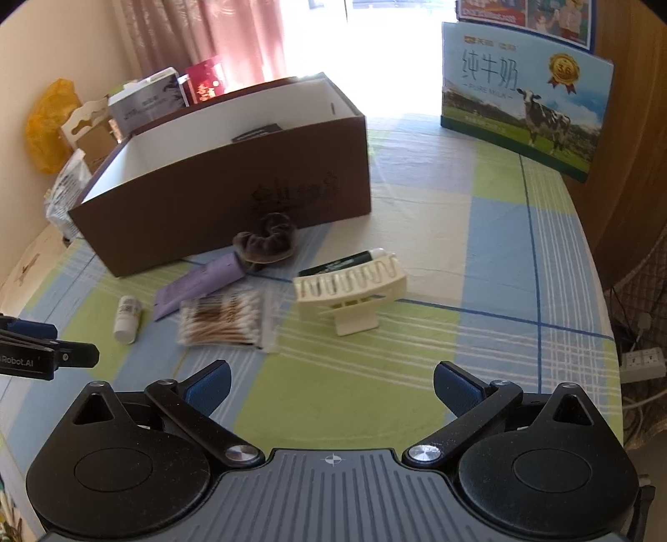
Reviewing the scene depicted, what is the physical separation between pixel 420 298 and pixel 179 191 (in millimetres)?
252

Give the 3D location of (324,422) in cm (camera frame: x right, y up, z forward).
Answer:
(-0.6, -9.5, 20.8)

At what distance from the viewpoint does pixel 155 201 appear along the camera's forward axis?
0.893ft

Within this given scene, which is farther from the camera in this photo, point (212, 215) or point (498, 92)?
point (498, 92)

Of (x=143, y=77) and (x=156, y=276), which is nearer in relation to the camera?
(x=156, y=276)

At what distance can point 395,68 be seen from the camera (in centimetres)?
127.2

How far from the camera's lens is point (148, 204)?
27.4 centimetres

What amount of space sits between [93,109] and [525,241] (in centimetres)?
178.6

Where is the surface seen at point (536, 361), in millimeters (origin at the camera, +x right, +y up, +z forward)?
(165, -59, 209)

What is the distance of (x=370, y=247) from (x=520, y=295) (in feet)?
0.507

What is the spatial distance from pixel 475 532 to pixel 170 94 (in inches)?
24.32

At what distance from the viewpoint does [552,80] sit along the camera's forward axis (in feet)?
0.906

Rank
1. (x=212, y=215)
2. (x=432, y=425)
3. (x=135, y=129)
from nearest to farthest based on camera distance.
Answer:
(x=432, y=425) < (x=212, y=215) < (x=135, y=129)

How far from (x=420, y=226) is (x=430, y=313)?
0.364ft

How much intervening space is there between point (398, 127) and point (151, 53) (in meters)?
1.822

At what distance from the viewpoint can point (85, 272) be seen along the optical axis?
0.364 meters

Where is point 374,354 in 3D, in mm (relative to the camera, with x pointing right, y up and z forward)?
(33, -51, 239)

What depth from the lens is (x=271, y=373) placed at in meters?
0.239

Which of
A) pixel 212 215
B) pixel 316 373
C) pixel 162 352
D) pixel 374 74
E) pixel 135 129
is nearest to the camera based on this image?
pixel 316 373

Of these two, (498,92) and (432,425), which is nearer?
(432,425)

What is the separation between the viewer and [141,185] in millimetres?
254

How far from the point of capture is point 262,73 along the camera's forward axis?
4.140 ft

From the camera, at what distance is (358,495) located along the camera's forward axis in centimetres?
4.6
